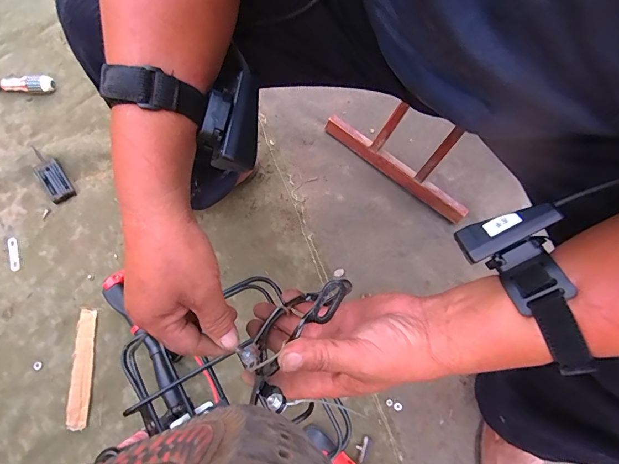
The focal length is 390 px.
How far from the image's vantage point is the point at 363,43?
40.0cm

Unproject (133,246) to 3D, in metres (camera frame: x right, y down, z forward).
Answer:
(-0.120, 0.010, 0.253)

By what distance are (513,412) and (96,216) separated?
0.765 m

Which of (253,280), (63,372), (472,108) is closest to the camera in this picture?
(472,108)

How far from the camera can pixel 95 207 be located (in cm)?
73.2

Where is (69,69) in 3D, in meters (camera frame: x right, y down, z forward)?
(-0.524, -0.355, 0.799)

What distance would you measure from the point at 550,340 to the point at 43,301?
2.550 ft

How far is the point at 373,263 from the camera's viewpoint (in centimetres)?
74.2

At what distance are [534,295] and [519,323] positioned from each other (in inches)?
0.86

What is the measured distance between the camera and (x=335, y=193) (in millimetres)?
766

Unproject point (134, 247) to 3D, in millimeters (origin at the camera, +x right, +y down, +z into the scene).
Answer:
(-119, 11, 253)

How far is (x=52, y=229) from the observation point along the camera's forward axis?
717 mm

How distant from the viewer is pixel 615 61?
0.679 ft

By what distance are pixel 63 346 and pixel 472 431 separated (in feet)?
2.408

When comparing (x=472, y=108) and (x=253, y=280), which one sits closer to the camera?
(x=472, y=108)

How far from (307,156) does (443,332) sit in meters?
0.545

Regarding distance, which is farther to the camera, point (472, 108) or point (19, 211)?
point (19, 211)

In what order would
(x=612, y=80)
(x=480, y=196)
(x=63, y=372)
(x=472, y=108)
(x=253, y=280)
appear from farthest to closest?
(x=480, y=196) → (x=63, y=372) → (x=253, y=280) → (x=472, y=108) → (x=612, y=80)

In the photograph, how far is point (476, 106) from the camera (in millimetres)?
305

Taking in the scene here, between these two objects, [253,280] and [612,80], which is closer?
[612,80]

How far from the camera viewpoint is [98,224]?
727mm

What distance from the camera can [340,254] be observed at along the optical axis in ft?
2.424

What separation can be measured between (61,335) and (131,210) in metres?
0.577
